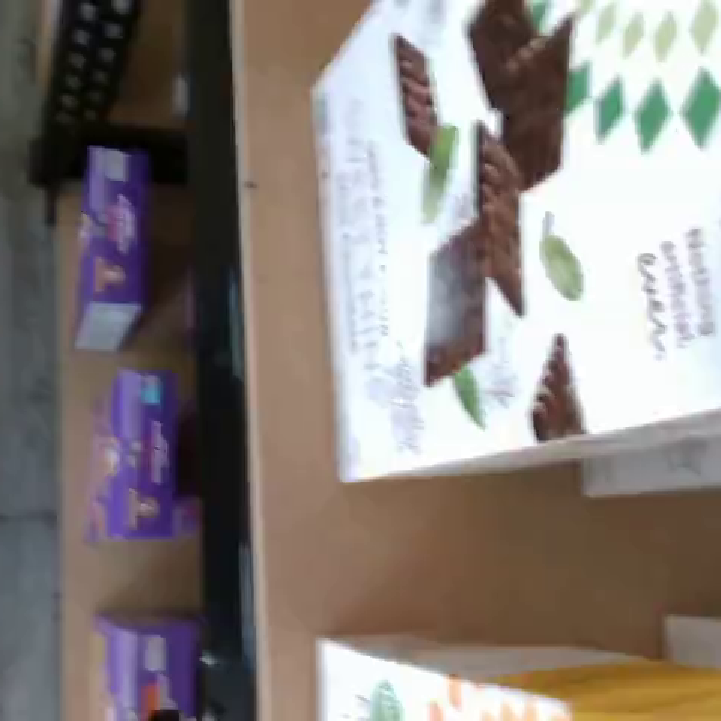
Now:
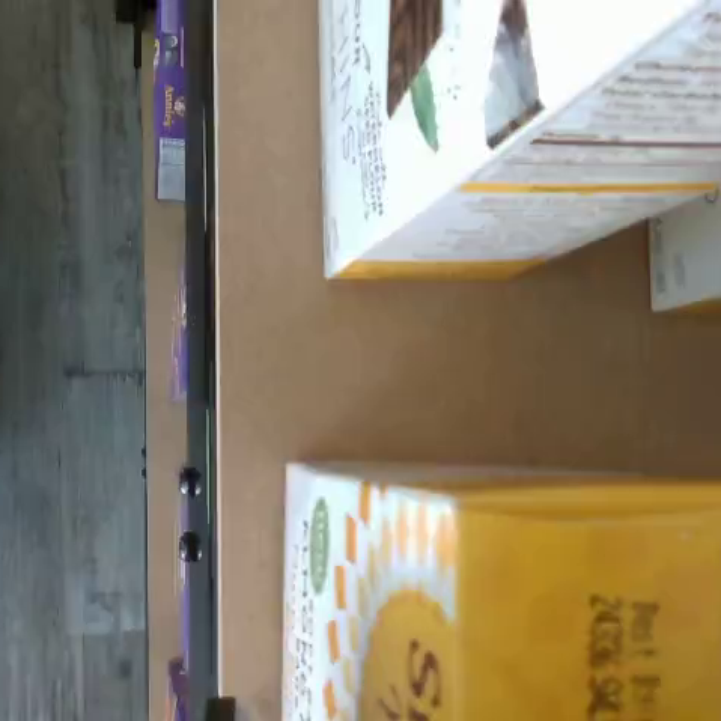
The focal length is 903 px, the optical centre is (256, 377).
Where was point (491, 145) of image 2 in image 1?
[538, 439]
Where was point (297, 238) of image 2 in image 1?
[320, 450]
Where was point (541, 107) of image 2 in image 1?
[584, 431]
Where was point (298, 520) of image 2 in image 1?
[345, 691]
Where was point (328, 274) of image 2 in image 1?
[346, 479]
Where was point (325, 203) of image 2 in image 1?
[343, 424]
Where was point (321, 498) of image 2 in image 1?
[385, 680]
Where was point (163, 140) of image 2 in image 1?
[95, 304]
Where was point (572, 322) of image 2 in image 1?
[528, 511]
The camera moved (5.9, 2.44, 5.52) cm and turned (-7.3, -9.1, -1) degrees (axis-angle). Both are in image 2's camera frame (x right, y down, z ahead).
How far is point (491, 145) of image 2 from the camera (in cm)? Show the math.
In image 1: (538, 439)
Lens distortion: small
Corrected for the turn = (538, 439) rotated by (7.3, 9.1, 1) degrees = (705, 330)
Shift in x = 705 - 491 = 214 px
Pixels from centre = 705 - 256 = 449 px
Depth = (focal length · move right - pixels from centre · move ahead) / shift = (903 · 5.9 - 449 · 5.52) / 214 = (5327.7 - 2478.48) / 214 = 2849.22 / 214 = 13.3 cm
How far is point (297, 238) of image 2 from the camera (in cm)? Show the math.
In image 1: (320, 450)
Lens distortion: small
Corrected for the turn = (320, 450) rotated by (7.3, 9.1, 1) degrees = (467, 337)
Shift in x = 467 - 297 = 170 px
Pixels from centre = 467 - 256 = 211 px
Depth = (focal length · move right - pixels from centre · move ahead) / shift = (903 · 5.9 - 211 · 5.52) / 170 = (5327.7 - 1164.72) / 170 = 4162.98 / 170 = 24.5 cm
